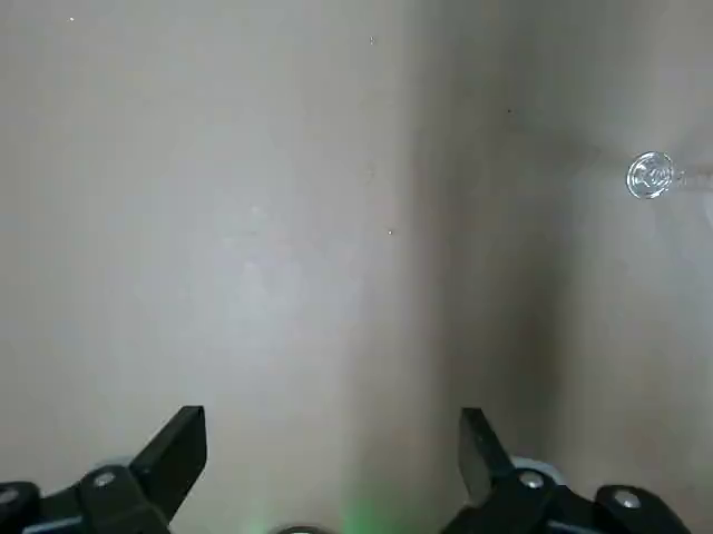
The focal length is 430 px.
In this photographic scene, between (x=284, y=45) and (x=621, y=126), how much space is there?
43.7cm

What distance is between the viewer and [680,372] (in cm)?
63.8

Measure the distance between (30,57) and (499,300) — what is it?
2.196ft

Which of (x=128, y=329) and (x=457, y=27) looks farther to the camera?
(x=128, y=329)

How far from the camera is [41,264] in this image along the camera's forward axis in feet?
1.90

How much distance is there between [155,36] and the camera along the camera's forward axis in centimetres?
51.4

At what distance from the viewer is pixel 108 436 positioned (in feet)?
2.11

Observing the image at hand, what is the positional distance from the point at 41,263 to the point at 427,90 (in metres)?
0.56

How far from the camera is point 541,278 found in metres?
0.60

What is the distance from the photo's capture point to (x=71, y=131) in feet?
1.77

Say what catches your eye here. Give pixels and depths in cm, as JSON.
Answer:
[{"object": "cylinder", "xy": [651, 175], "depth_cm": 56.7}]

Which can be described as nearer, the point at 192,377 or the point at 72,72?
the point at 72,72

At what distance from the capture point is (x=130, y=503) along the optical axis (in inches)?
3.38

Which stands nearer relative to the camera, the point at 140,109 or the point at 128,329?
the point at 140,109

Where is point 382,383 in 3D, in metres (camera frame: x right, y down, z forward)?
(0.035, 0.161, 0.630)

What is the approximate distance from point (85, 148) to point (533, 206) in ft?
1.92

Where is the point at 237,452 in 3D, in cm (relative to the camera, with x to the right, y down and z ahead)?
(-18.3, 27.2, 65.2)

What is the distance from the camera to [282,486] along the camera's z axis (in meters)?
0.67
